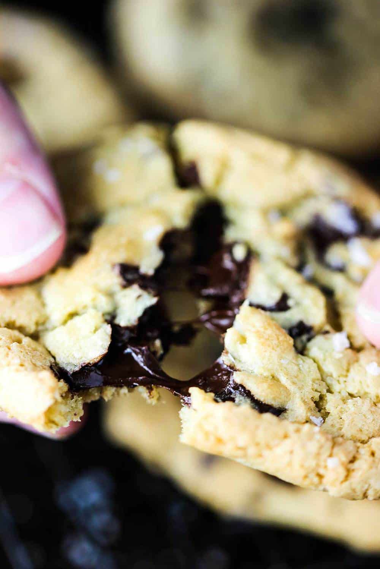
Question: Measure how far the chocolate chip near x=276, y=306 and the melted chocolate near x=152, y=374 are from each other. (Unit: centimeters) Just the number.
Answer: 3.0

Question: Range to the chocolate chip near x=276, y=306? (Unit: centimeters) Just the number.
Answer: 15.4

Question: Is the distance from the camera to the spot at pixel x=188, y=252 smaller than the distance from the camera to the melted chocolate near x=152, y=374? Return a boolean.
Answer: False

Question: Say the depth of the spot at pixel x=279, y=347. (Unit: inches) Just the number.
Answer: 5.6

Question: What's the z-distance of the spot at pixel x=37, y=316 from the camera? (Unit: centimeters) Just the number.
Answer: 15.0

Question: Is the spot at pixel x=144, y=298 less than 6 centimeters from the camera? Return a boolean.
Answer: False

